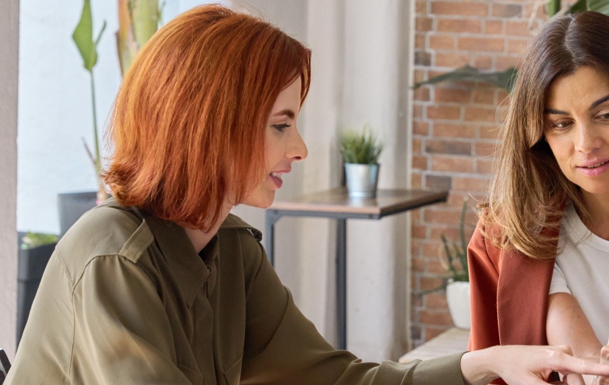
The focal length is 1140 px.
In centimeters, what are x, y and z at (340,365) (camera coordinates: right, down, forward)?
(6, 27, 177)

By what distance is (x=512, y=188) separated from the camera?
2160mm

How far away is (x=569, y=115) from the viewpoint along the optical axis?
2.05m

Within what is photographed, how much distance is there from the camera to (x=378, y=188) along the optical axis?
505cm

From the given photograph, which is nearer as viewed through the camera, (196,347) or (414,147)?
(196,347)

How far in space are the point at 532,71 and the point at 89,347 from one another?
1035 mm

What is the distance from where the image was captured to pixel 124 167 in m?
1.60

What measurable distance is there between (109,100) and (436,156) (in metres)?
1.58

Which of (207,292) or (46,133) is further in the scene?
(46,133)

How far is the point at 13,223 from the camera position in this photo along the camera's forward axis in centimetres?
289

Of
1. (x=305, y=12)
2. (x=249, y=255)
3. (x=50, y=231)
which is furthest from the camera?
(x=50, y=231)

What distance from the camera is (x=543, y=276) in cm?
208

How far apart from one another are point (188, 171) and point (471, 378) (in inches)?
20.8

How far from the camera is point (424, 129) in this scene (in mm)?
5385

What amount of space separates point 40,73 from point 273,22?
157cm

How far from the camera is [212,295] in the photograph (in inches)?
65.1

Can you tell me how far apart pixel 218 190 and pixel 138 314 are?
0.23m

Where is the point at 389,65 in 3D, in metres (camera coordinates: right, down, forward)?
(0.38, -0.57, 5.14)

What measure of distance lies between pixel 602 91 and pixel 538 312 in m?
0.42

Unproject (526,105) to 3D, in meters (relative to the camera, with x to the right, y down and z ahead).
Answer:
(0.41, -0.16, 2.09)

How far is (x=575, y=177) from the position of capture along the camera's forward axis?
6.74 feet

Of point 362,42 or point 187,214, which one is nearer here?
point 187,214

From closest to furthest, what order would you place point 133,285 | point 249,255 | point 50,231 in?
1. point 133,285
2. point 249,255
3. point 50,231
